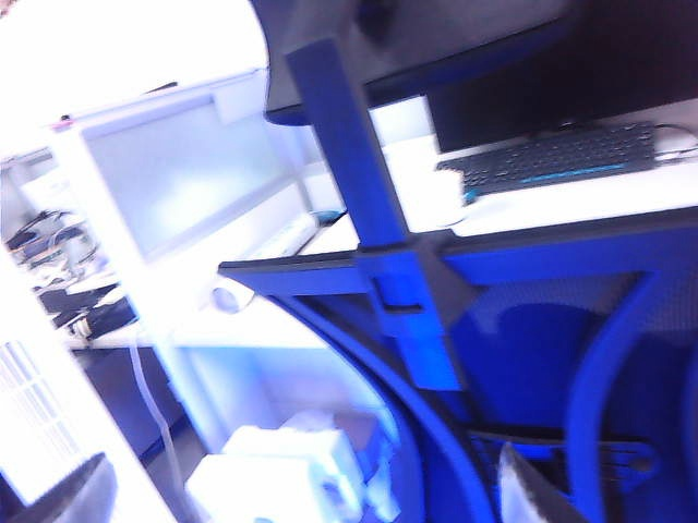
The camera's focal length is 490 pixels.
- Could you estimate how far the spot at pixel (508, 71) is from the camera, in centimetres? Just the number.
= 103.1
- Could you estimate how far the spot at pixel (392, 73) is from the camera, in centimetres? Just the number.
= 32.0
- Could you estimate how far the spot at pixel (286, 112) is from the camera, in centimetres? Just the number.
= 39.8
